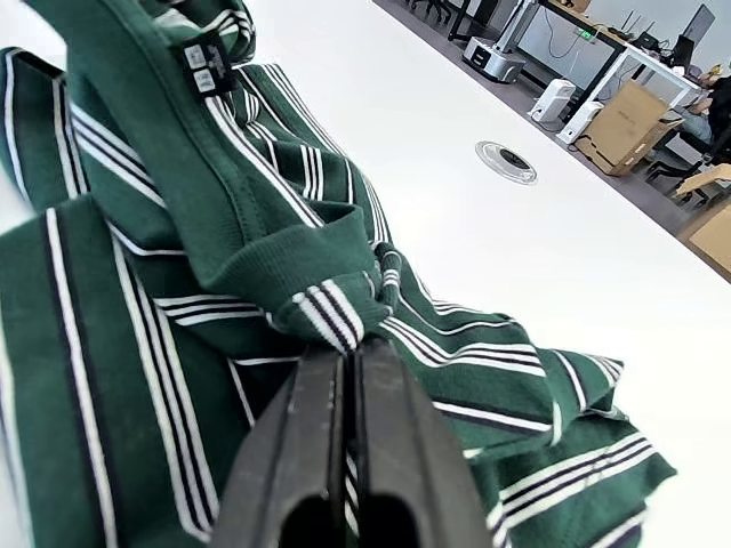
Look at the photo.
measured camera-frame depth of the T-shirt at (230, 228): 0.12 meters
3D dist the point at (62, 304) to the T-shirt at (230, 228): 0.05 meters
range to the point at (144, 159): 0.12 meters
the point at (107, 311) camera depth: 0.10 meters
